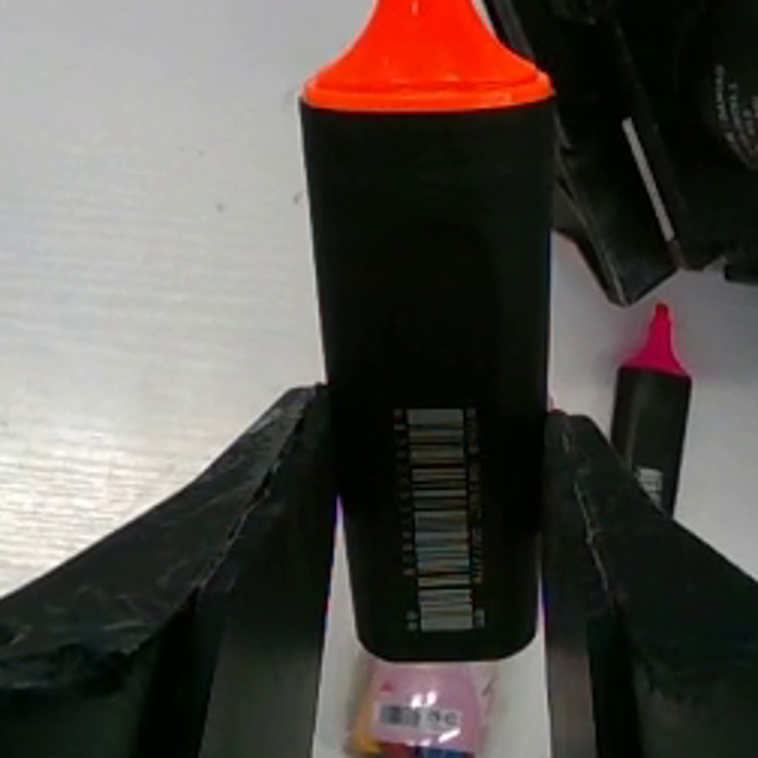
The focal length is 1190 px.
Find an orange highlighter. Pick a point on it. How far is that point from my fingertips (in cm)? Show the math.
Where the fingertips would meet: pixel (439, 432), depth ≈ 14.9 cm
Orange highlighter: pixel (431, 124), depth ≈ 12.2 cm
Forward = object depth − fingertip depth = 12.2 − 14.9 = -2.7 cm
Right of the fingertips ≈ 0.0 cm
Down from the fingertips ≈ -3.5 cm
Total distance = √(forward² + right² + down²) = √((-2.7)² + 0.0² + (-3.5)²) = 4.4 cm
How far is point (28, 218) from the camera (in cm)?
39.6
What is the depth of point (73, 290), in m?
0.393
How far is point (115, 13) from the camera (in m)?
0.421
